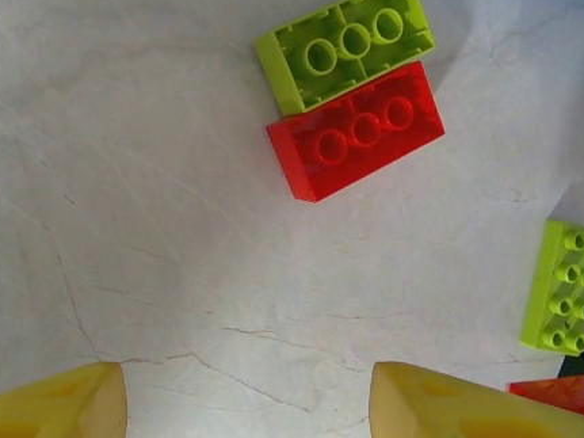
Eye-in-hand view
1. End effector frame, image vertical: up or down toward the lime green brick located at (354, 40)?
Camera frame says up.
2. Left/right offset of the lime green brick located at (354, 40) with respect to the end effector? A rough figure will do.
Should be 4 centimeters right.
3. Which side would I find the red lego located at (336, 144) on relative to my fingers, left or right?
Hmm, right.
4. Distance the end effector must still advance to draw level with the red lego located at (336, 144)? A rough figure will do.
Roughly 12 centimeters.
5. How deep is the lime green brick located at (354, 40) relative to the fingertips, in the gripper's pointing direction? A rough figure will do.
14 centimeters ahead.
